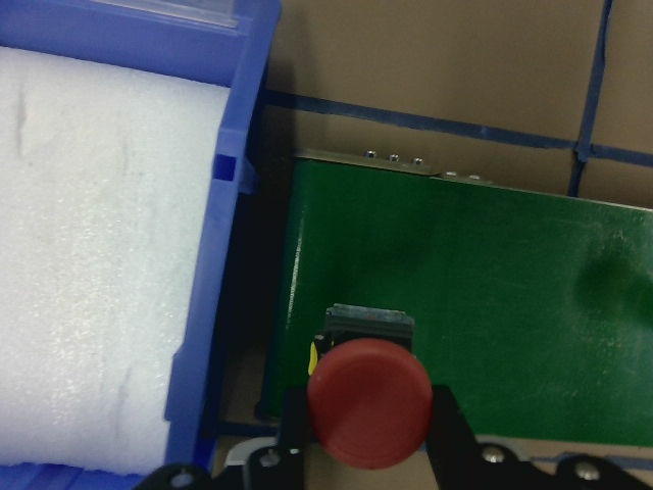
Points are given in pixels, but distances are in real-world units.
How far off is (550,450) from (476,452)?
316mm

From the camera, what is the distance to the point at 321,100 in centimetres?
33.5

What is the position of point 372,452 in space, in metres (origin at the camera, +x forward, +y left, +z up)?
(0.145, -0.013, -0.063)

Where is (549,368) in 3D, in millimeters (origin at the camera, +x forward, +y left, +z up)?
(290, -135, -74)

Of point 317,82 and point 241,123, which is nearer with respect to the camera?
point 241,123

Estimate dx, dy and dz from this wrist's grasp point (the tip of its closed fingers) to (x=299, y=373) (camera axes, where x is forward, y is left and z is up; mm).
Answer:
(113, 30, -16)

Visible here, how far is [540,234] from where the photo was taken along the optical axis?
285 millimetres

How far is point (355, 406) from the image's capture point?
14.5 centimetres

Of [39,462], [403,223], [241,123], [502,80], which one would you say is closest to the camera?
[241,123]

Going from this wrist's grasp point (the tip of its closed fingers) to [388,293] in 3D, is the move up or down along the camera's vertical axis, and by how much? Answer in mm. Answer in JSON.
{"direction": "up", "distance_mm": 30}

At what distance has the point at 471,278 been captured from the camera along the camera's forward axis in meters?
0.28

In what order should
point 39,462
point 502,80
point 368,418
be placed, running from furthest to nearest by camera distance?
point 502,80 > point 39,462 > point 368,418

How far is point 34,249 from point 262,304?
0.489 ft

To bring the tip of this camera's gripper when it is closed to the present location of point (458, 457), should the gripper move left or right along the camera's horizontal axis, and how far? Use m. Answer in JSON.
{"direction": "right", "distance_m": 0.020}

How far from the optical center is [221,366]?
1.095 ft

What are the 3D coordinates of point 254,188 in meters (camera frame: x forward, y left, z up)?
(0.300, 0.047, 0.037)

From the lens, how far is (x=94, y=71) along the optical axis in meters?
0.29

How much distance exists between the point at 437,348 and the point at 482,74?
20.3cm

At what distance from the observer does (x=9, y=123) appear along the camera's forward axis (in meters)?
0.29

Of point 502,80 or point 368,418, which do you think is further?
point 502,80

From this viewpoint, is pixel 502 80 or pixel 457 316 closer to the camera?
pixel 457 316

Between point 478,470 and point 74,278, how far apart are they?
10.70 inches

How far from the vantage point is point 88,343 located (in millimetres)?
301

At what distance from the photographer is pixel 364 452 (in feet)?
0.48

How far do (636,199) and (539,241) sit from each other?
14.0 centimetres

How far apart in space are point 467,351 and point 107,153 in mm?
252

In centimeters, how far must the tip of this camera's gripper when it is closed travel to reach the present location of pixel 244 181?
11.7
